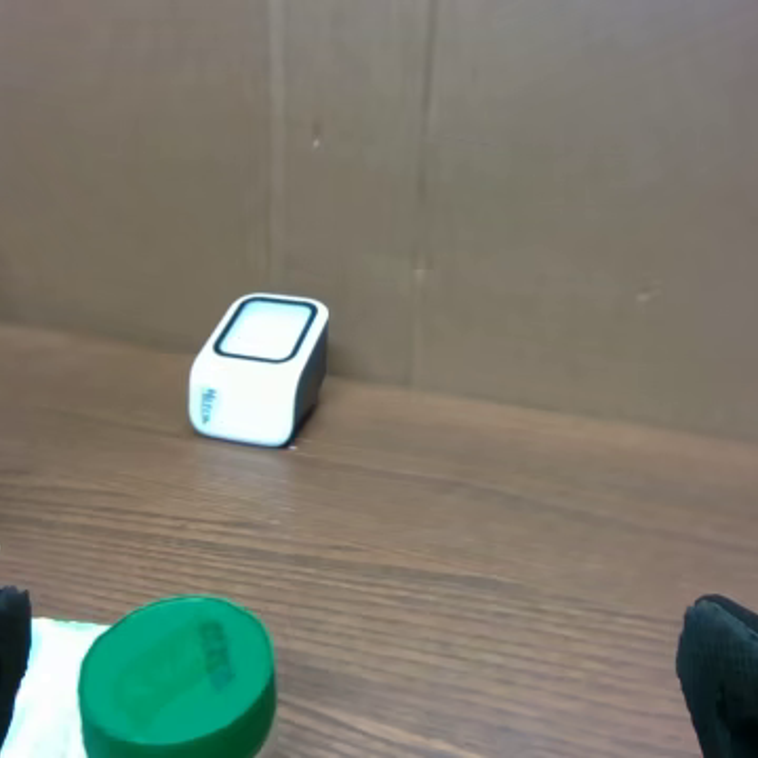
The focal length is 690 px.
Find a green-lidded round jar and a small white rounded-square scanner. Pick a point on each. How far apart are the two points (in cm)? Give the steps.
Green-lidded round jar: pixel (177, 691), depth ≈ 22.3 cm
Small white rounded-square scanner: pixel (257, 377), depth ≈ 52.7 cm
Gap across the image ≈ 10.4 cm
Depth gap = 52.7 - 22.3 = 30.4 cm
Distance = sqrt(gap across the image^2 + depth gap^2) = sqrt(10.4^2 + 30.4^2) = 32.1 cm
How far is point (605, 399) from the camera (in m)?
0.600
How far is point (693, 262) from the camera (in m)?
0.539
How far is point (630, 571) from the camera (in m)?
0.413
